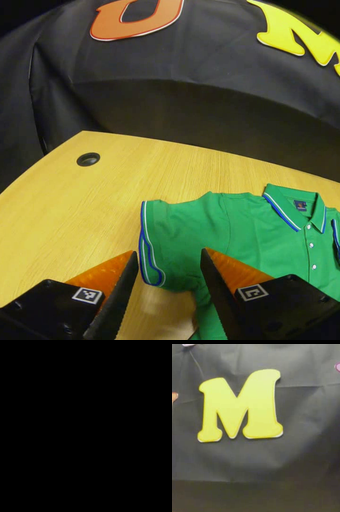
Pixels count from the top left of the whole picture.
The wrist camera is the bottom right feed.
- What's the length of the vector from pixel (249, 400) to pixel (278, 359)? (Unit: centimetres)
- My estimate is 24.8 cm.
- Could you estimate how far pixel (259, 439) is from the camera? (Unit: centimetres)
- About 65.4 cm from the camera.
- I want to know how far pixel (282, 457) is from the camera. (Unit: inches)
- Depth: 24.1 in.
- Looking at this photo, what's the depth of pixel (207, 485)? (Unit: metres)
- The camera is 0.660 m from pixel (207, 485).
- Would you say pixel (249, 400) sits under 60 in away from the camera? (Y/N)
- Y
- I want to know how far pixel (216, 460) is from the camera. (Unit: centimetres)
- 67.2 cm, roughly.
